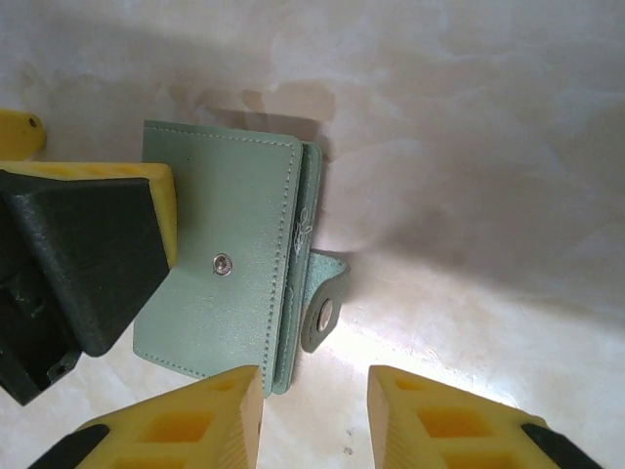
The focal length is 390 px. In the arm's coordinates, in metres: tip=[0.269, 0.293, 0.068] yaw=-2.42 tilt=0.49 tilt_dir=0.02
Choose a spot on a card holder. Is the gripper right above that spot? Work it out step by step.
Card holder: at (229, 264)
Going straight down, the gripper lands at: (372, 311)
Error right in the picture ≈ -0.053 m
Error up in the picture ≈ 0.017 m
Picture right, in the arm's axes = (cos(yaw), sin(yaw)) = (cos(-2.42), sin(-2.42)) = (-0.751, -0.661)
Picture up, in the arm's axes = (-sin(yaw), cos(yaw)) = (0.661, -0.751)
Move = error right × picture right + error up × picture up = -0.053 × (-0.751, -0.661) + 0.017 × (0.661, -0.751) = (0.051, 0.022) m
Goal = tip + move = (0.269, 0.293) + (0.051, 0.022) = (0.320, 0.315) m
Distance to move = √(0.051² + 0.022²) = 0.056 m
Lined up (within 0.02 m)? 0.056 ≥ 0.02, so no
